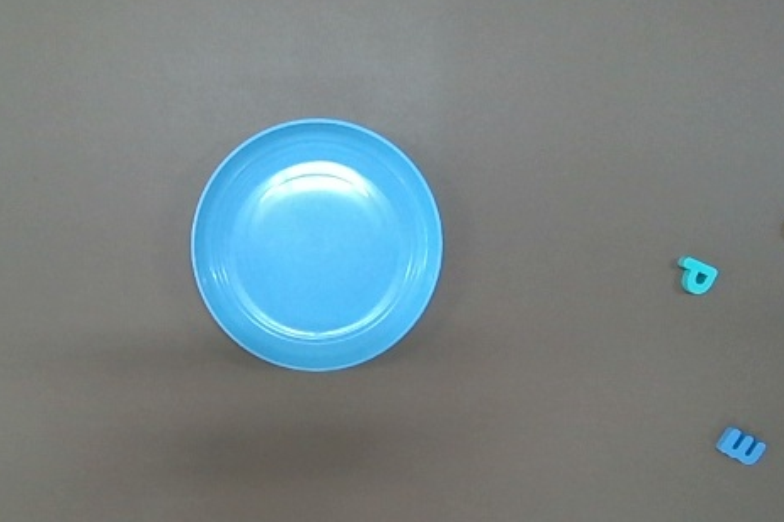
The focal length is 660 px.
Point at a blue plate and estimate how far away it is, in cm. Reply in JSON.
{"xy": [316, 242], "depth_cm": 53.1}
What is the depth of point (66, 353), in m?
0.553
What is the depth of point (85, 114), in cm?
51.4
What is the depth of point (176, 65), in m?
0.507
